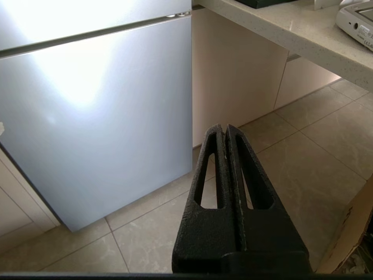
Is the bottom panel at (81, 116) more in the foreground than the floor tiles at (314, 155)? Reply YES or NO. YES.
If I drew a straight line from the bottom panel at (81, 116) to the floor tiles at (314, 155), how long would it be? 1179 mm.
Does the surface at (161, 141) sit beyond the 2000 mm mark from the camera? Reply YES or NO. NO.
How far does the surface at (302, 144) lie from the point of view of this shot? 1412 mm.
Checking: how far is the surface at (326, 168) from my camera right now? 1284 mm.
The surface at (119, 250) — depth? 1043 mm.
